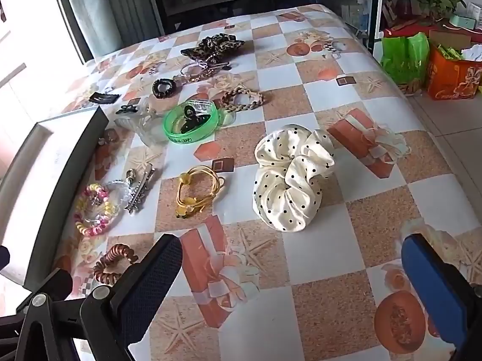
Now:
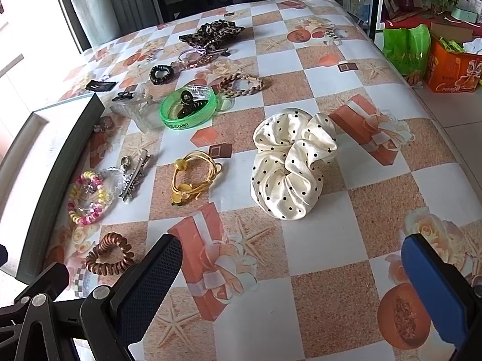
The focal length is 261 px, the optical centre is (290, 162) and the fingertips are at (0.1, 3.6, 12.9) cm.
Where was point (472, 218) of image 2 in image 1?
[466, 227]
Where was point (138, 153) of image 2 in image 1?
[143, 166]
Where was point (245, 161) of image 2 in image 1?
[247, 176]
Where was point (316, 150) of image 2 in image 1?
[315, 166]
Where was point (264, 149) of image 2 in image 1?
[265, 164]
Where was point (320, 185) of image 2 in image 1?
[318, 198]
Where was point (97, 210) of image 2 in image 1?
[103, 222]
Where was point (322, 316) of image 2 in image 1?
[321, 322]
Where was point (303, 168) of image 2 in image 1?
[302, 183]
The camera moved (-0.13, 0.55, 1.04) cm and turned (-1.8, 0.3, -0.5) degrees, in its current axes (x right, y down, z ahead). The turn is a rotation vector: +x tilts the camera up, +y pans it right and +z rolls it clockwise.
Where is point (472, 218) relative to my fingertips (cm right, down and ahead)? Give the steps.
Same point in image 1: (466, 227)
Lens distortion: too large to triangulate
Depth ≈ 18.8 cm
Right of the camera ≈ 16.2 cm
Down from the camera ≈ 5.0 cm
Offset = (right, down, depth) - fingertips = (16.2, 5.0, 18.8) - (0.1, 3.6, 12.9) = (16.1, 1.4, 5.9) cm
Between the fingers? no
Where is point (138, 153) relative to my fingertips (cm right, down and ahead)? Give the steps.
Same point in image 1: (143, 166)
Lens distortion: too large to triangulate
Depth ≈ 27.4 cm
Right of the camera ≈ -18.3 cm
Down from the camera ≈ -1.1 cm
Offset = (right, down, depth) - fingertips = (-18.3, -1.1, 27.4) - (0.1, 3.6, 12.9) = (-18.4, -4.7, 14.5) cm
Between the fingers? no
